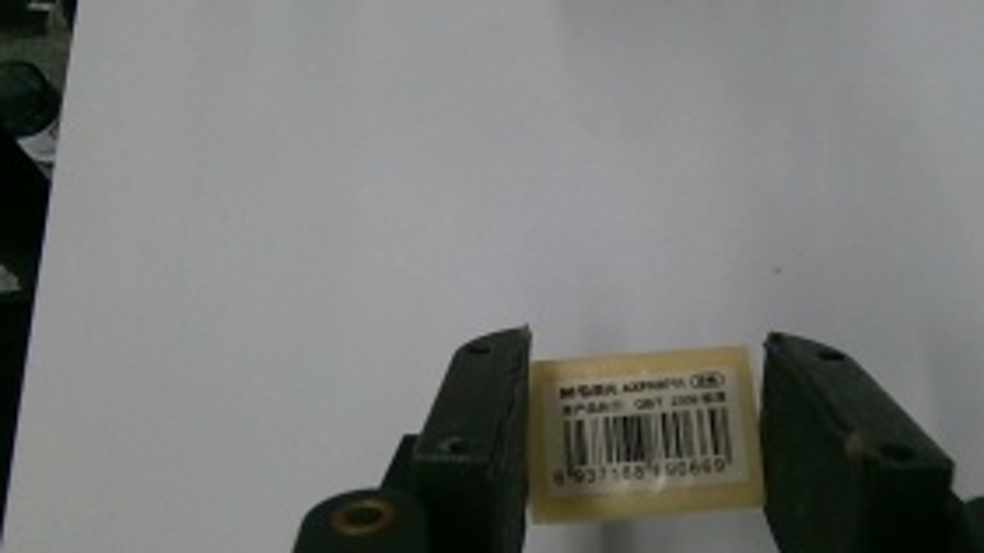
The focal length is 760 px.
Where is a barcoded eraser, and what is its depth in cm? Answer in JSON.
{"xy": [646, 442], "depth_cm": 9.3}
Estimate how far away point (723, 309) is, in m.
0.156
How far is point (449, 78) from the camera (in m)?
0.177
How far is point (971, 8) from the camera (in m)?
0.175
